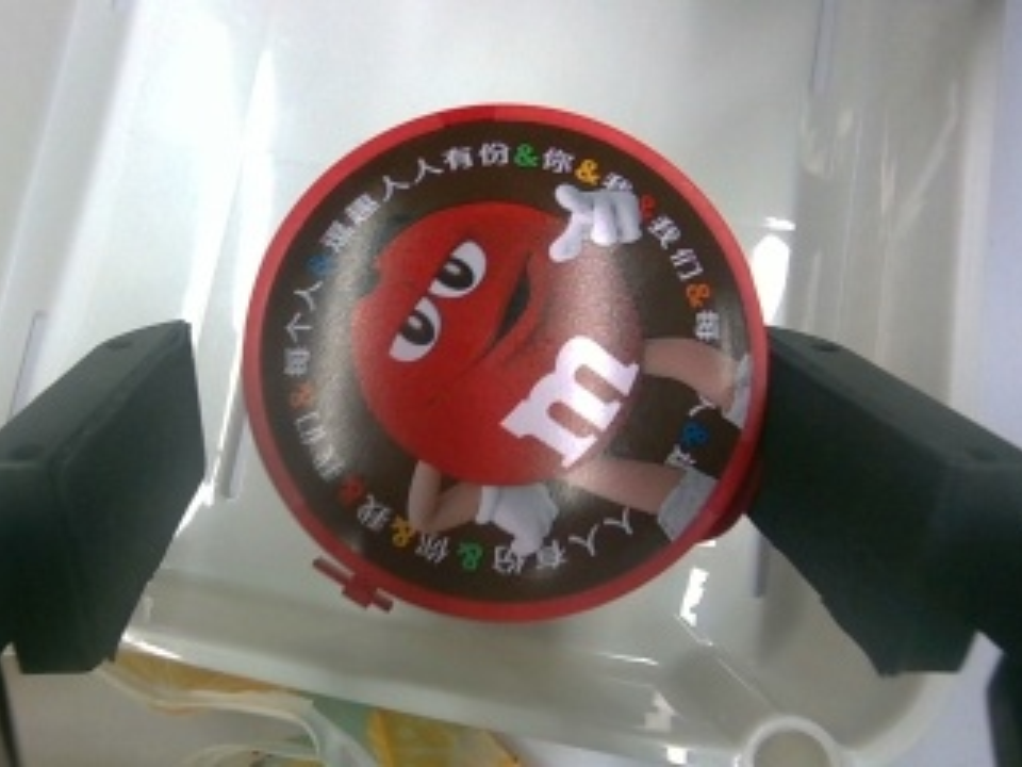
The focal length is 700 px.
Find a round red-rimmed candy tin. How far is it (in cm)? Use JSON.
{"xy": [506, 346], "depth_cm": 8.3}
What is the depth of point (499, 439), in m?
0.08
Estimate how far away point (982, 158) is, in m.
0.12
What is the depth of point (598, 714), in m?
0.12
